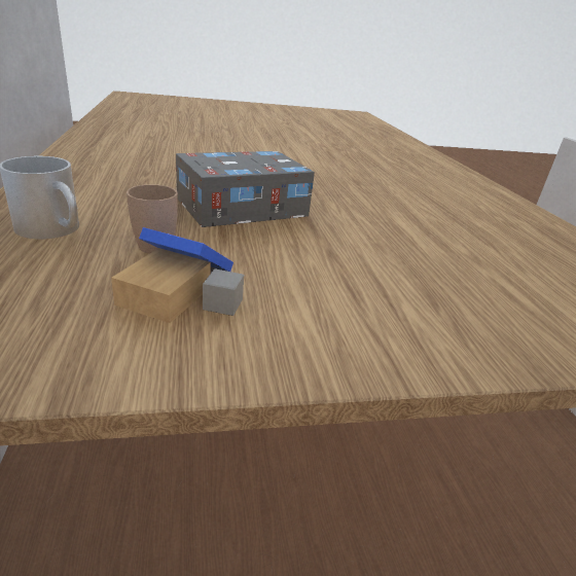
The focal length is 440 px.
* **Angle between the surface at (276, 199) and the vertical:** 0 deg
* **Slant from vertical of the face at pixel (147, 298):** 0 deg
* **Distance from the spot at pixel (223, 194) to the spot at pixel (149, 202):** 14.9 centimetres
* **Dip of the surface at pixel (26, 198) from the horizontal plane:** 90 deg
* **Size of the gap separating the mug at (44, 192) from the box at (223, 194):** 16.4 centimetres
